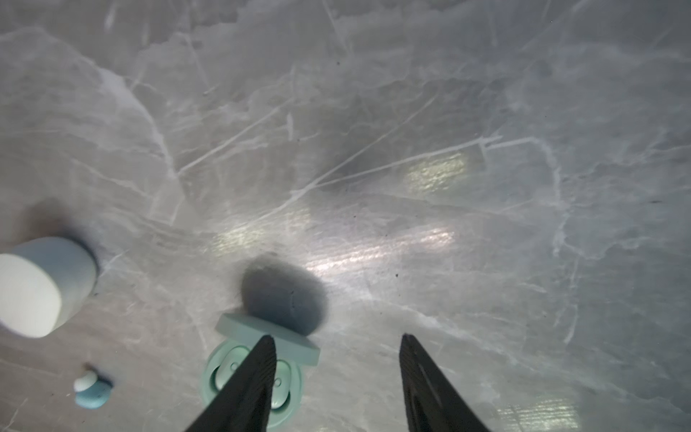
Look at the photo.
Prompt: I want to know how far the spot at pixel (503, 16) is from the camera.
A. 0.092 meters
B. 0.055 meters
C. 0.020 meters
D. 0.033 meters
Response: A

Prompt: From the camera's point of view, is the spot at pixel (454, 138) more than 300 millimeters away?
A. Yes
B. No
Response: B

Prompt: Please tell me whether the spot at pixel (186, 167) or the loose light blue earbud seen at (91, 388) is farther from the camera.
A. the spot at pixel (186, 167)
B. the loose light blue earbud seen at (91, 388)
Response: B

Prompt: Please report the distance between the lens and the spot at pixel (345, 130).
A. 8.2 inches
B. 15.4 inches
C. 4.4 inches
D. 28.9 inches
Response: C

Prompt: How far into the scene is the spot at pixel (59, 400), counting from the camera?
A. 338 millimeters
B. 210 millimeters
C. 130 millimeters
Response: B

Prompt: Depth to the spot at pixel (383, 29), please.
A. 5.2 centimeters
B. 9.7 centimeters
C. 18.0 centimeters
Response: B

